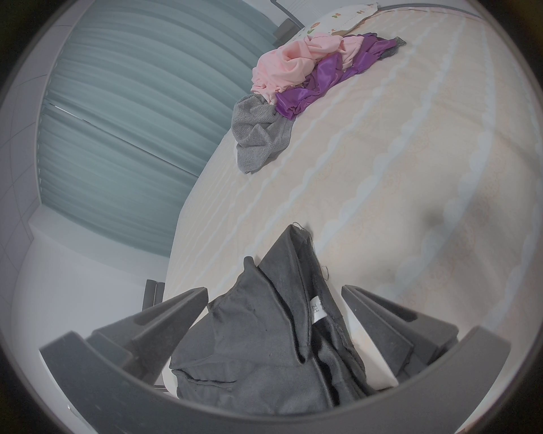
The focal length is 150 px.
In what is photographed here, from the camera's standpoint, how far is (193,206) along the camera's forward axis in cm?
78.7

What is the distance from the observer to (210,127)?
1203 mm

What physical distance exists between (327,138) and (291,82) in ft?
0.520

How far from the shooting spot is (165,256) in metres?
2.138

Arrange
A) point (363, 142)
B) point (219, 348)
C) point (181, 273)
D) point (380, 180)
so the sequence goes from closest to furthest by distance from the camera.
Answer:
point (380, 180), point (363, 142), point (219, 348), point (181, 273)

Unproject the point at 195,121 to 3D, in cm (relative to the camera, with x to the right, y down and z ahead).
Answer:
(-70.5, -89.1, 111.7)

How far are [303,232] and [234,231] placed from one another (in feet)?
0.558

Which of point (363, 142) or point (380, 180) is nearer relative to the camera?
point (380, 180)

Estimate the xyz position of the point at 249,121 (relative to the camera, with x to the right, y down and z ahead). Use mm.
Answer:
(-42, -191, 258)

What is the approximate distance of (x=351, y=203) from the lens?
132mm

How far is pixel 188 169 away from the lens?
1403 millimetres

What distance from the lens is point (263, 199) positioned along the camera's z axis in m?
0.249

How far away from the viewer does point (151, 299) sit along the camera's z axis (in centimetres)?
157.4

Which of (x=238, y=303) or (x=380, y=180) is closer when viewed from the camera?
(x=380, y=180)

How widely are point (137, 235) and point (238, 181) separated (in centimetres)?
233.9

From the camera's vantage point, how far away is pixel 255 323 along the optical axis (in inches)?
5.94

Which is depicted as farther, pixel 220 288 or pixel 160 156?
pixel 160 156

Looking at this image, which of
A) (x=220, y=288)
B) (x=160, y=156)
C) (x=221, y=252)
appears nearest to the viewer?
(x=220, y=288)

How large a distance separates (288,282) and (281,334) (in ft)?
0.174

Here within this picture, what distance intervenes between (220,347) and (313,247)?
204 mm

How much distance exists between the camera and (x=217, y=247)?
0.322 m

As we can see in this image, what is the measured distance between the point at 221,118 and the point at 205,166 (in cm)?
52.6

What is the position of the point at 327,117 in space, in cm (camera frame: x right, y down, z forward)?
(9.1, -16.1, 20.1)
